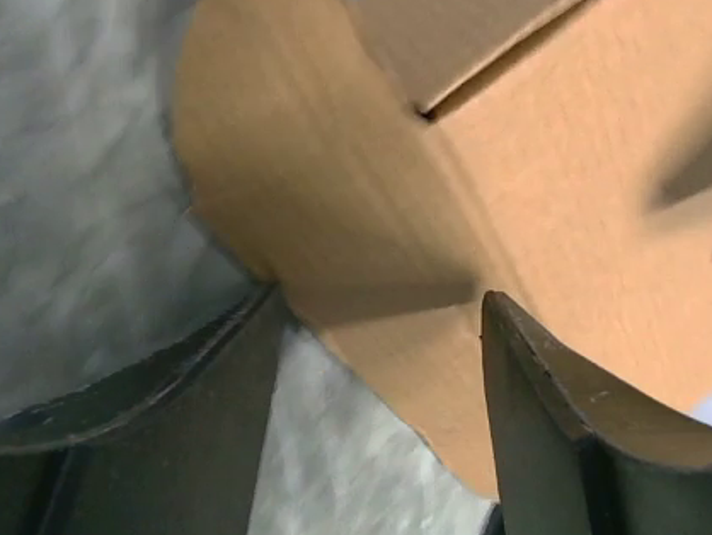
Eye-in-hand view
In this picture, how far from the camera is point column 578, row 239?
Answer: Depth: 15.3 centimeters.
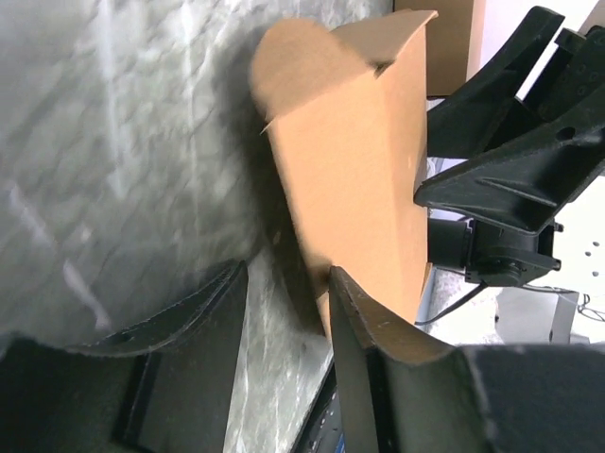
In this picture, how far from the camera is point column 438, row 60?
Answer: Depth: 30.8 centimeters.
